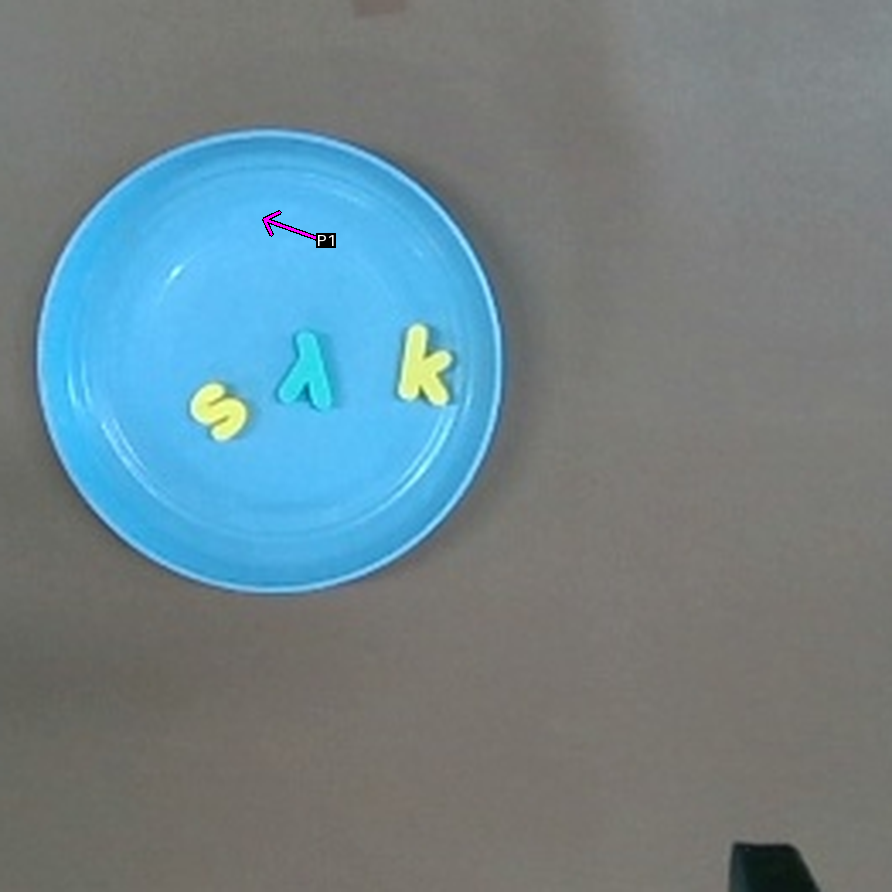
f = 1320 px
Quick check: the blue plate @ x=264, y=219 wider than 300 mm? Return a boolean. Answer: false
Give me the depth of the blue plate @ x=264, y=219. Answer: The blue plate @ x=264, y=219 appears at a camera distance of 570 mm.
